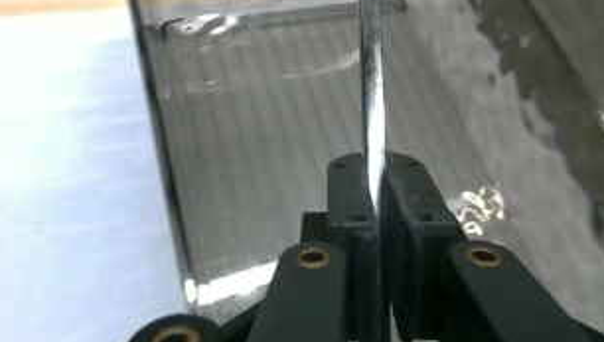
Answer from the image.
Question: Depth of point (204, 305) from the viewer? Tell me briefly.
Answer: Measured from the camera, point (204, 305) is 17.9 centimeters away.

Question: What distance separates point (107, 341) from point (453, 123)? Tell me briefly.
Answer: distance from point (107, 341) to point (453, 123) is roughly 18.8 centimeters

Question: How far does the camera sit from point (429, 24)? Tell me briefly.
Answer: The estimated depth of point (429, 24) from the camera is 24.0 centimeters.

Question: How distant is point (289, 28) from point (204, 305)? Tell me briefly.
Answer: From point (204, 305) to point (289, 28) it is 15.5 centimeters.

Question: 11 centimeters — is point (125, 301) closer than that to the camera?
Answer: no

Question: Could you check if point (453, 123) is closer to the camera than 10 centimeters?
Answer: no

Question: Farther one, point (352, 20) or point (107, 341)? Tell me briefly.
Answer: Of point (352, 20) and point (107, 341), the more remote from the camera is point (352, 20).

